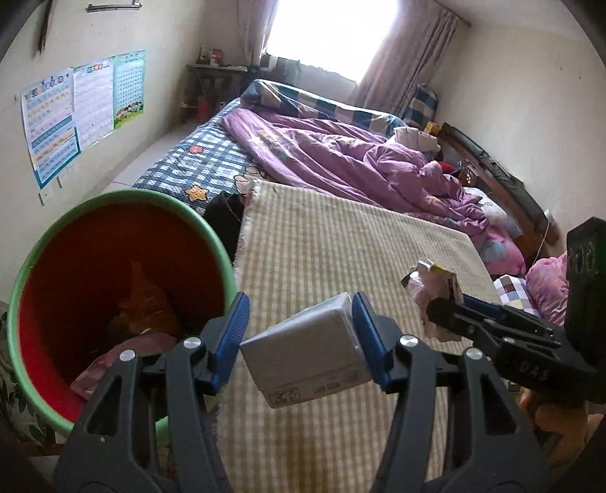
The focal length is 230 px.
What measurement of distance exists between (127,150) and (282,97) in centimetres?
131.9

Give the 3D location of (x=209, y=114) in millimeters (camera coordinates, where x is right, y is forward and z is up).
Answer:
(-1065, 2254, 1422)

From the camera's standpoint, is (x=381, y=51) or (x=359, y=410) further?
(x=381, y=51)

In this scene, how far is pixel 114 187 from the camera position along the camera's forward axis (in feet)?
4.178

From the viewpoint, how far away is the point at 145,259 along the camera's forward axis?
0.240m

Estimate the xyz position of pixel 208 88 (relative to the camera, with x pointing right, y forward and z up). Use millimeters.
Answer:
(-1073, 2124, 1728)

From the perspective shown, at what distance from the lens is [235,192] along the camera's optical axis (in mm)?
866

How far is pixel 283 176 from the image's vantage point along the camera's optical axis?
999 millimetres

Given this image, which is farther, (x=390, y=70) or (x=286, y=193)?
(x=390, y=70)

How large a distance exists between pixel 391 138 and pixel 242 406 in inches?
72.37

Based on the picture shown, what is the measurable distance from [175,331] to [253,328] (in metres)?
0.132

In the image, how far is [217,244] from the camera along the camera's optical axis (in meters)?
0.192

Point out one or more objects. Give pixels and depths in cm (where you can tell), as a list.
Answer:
- mat [341, 247]: 32.6 cm
- wooden headboard [511, 189]
- purple quilt [341, 159]: 112.9 cm
- blue plaid sheet [200, 167]: 90.5 cm

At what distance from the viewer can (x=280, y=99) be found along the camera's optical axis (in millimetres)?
1442

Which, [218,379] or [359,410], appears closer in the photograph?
[218,379]

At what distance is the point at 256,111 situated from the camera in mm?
1417

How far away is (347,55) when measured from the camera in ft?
6.694

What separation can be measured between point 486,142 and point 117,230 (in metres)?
2.407
